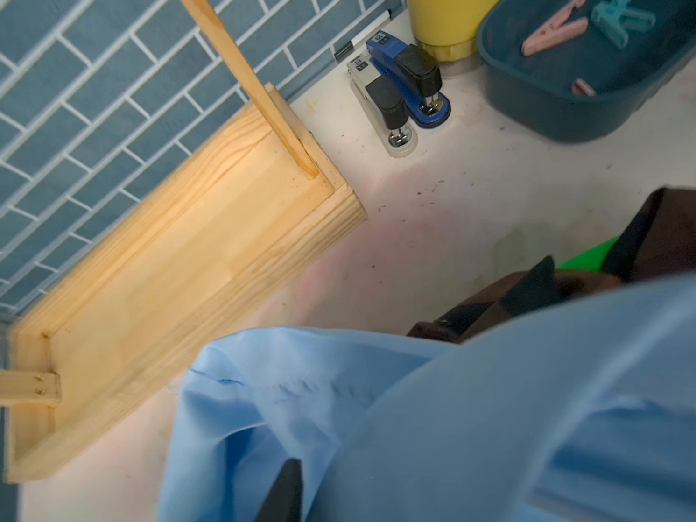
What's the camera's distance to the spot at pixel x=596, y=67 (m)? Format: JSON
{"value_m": 0.341}
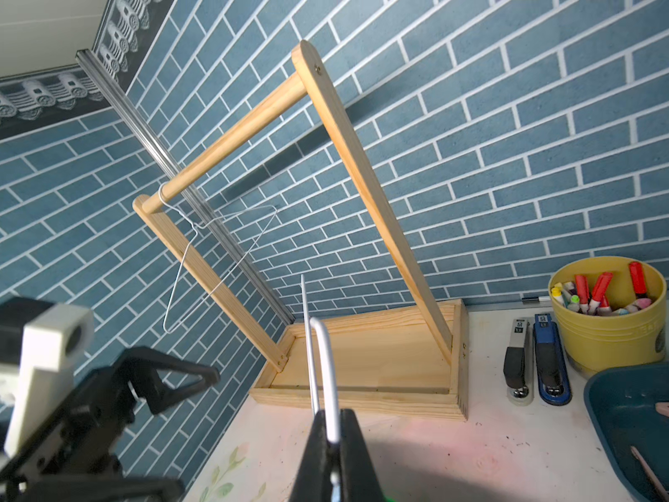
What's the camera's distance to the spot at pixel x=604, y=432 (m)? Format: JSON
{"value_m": 0.383}
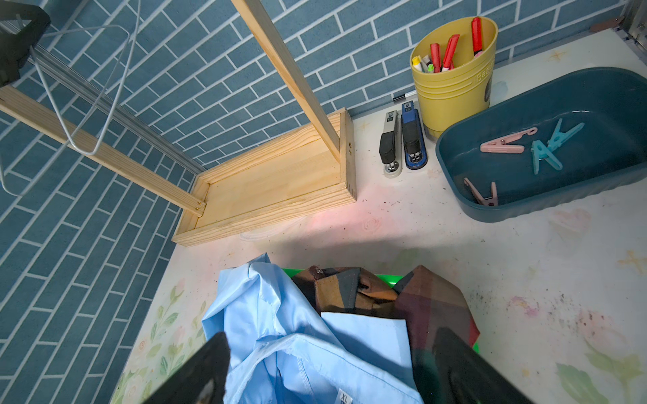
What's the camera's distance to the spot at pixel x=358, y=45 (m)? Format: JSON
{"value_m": 0.505}
